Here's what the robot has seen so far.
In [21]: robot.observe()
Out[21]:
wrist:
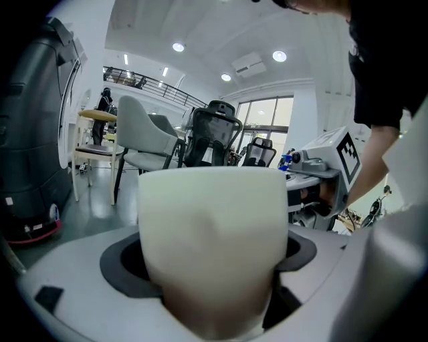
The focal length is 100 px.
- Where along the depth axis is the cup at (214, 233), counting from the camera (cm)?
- 6.2cm.
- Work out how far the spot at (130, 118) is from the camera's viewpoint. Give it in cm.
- 38.1cm.
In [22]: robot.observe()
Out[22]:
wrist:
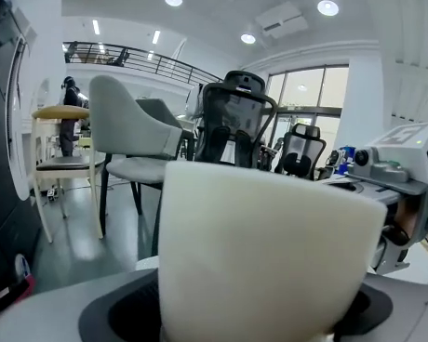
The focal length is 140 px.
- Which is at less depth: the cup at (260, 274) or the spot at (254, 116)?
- The cup at (260, 274).
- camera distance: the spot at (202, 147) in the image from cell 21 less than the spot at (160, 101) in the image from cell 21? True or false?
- True.
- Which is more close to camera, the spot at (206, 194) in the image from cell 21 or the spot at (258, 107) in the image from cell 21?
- The spot at (206, 194) in the image from cell 21.
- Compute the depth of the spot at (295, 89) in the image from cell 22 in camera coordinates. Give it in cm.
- 437.9cm.
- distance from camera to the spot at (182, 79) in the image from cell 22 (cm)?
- 511.9cm.
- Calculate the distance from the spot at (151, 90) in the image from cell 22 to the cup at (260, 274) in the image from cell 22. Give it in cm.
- 607.5cm.
